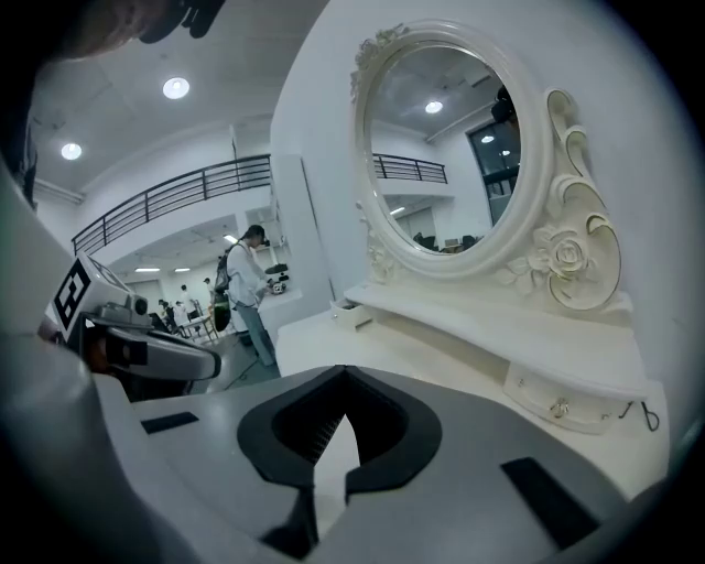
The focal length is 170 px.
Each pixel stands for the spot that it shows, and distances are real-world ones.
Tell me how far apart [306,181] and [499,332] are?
1424 mm

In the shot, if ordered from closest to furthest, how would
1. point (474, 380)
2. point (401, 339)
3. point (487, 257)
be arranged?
point (474, 380)
point (487, 257)
point (401, 339)

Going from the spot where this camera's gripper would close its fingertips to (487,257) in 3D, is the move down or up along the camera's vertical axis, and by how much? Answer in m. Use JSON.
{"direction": "up", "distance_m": 0.099}

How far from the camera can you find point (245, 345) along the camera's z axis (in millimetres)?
2334

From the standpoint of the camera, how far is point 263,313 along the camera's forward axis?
1.188 m

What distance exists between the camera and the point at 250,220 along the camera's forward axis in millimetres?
3146

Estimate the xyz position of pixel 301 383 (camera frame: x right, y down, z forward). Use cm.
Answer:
(-2.7, 5.5, 8.1)

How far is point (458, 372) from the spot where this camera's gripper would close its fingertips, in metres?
0.273

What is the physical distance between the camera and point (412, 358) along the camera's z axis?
0.327 metres

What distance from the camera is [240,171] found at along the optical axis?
2725 mm

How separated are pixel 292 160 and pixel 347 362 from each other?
145.2cm

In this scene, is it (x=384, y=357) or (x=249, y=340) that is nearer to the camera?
(x=384, y=357)

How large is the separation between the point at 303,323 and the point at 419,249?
20.82 inches

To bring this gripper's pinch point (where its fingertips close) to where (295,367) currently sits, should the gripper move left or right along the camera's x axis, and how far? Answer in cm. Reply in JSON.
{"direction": "left", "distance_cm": 13.0}

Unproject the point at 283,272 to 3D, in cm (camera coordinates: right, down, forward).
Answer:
(-105.0, -15.7, 251.7)

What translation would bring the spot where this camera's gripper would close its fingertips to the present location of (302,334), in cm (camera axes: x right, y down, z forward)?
(-16.5, 13.3, 46.5)

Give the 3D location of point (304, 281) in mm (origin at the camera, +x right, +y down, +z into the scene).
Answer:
(-354, -9, 1261)

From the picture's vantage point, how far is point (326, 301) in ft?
4.397

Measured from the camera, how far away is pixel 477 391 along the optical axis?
198 mm

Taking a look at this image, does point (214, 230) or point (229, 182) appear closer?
point (229, 182)

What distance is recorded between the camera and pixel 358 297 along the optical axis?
21.46 inches

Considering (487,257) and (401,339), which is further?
(401,339)

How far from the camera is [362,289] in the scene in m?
0.621

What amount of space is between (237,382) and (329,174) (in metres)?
2.196

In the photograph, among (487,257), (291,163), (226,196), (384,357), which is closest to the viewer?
(487,257)

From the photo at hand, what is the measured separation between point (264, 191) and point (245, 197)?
0.421m
